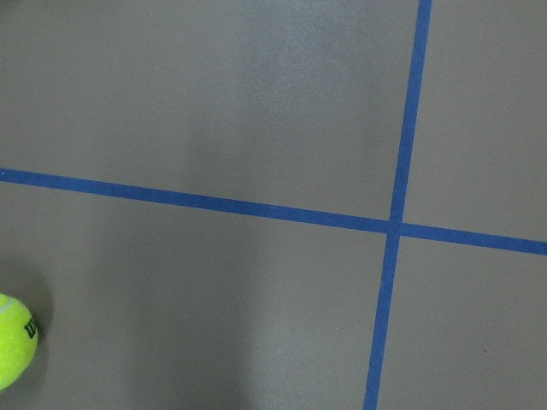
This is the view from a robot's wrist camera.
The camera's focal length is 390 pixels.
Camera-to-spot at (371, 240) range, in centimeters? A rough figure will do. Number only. 31
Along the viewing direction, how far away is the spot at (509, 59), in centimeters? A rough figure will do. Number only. 31
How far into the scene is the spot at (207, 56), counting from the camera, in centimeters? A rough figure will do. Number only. 31
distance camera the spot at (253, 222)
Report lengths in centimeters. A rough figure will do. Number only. 31
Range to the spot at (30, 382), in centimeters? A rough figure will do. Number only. 30
